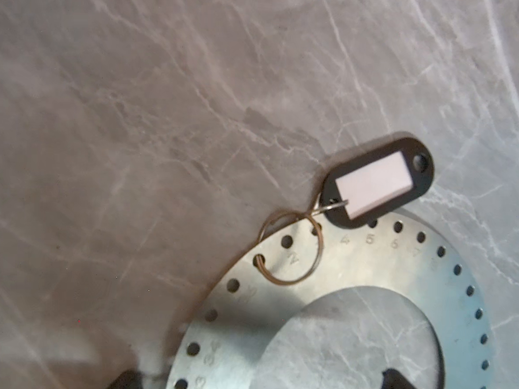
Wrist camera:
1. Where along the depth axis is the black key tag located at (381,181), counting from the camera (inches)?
4.4 inches
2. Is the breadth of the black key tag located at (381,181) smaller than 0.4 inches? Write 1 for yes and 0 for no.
0
